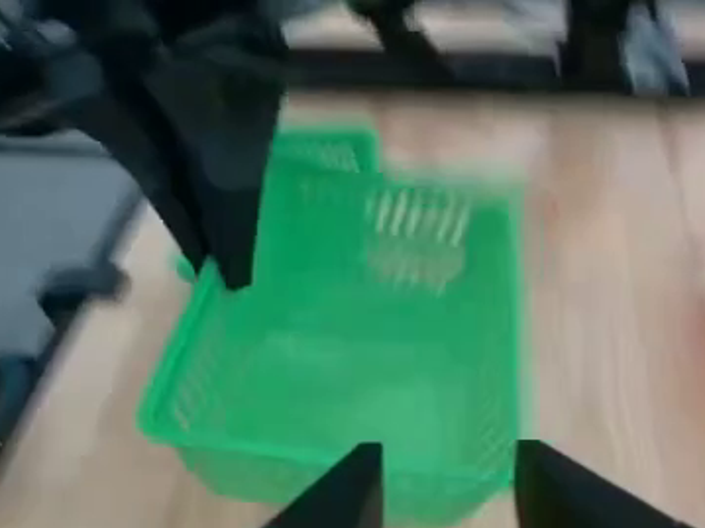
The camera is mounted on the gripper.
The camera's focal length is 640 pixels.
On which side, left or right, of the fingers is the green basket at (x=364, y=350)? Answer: left
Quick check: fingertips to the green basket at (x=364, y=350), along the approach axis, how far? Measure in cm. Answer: approximately 16.4 cm
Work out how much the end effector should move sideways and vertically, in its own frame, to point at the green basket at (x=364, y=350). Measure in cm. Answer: 2.1 cm left / 3.8 cm down
